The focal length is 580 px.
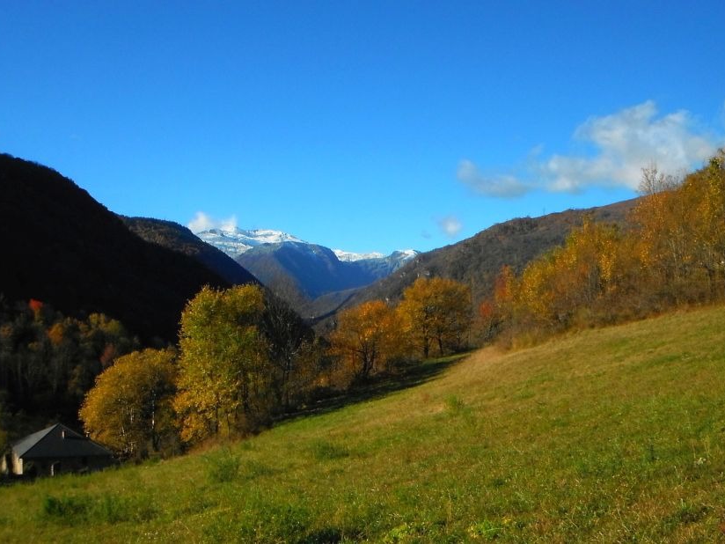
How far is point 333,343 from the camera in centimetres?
6922

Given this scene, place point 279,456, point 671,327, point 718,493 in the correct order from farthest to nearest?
point 671,327 > point 279,456 > point 718,493

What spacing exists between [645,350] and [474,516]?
69.4 feet

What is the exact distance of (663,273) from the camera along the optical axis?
43.7 m

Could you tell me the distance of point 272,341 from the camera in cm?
5740

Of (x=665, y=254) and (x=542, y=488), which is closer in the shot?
(x=542, y=488)

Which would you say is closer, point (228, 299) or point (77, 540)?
point (77, 540)

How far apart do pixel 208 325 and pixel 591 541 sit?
1681 inches

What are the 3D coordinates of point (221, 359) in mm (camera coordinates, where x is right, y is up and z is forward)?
(-11508, -7125, 46388)

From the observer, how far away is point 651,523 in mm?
7719

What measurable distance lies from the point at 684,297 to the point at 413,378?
79.3 ft

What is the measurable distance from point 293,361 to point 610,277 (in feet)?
100

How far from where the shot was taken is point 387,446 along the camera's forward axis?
20.2 metres

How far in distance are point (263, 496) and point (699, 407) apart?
37.5 ft

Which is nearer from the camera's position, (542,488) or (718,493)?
(718,493)

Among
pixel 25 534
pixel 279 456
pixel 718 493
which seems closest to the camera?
pixel 718 493

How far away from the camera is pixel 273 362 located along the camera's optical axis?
5430 centimetres

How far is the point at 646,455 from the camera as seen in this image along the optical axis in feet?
39.0

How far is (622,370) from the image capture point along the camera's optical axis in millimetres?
24342

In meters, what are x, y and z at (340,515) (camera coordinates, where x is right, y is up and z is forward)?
(-0.42, -4.61, 10.92)

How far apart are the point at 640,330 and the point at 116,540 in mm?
30475

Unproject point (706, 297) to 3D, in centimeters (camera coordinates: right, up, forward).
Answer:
(2190, -162, 3808)

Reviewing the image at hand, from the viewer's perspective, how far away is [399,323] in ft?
247
